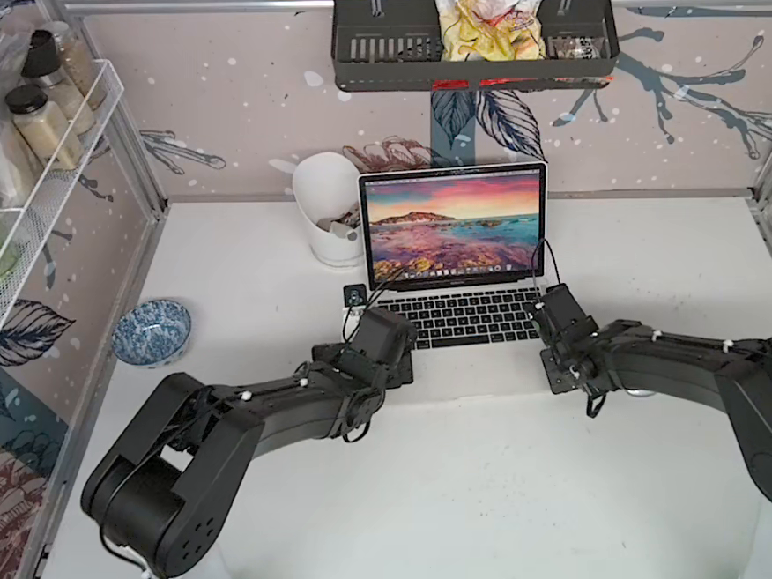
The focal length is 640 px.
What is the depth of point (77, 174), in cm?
82.7
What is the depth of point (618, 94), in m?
1.140
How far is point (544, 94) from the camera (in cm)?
114.5
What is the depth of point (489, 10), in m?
0.869
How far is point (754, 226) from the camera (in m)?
1.201
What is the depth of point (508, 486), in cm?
87.8
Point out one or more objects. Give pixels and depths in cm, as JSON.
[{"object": "white wire spice shelf", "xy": [41, 101], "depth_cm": 76.1}]
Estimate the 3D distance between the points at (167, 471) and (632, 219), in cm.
94.7
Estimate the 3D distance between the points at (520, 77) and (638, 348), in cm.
43.5
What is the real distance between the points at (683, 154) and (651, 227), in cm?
16.3
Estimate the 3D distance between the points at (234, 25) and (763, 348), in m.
0.886
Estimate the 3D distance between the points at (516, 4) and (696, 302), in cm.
57.8
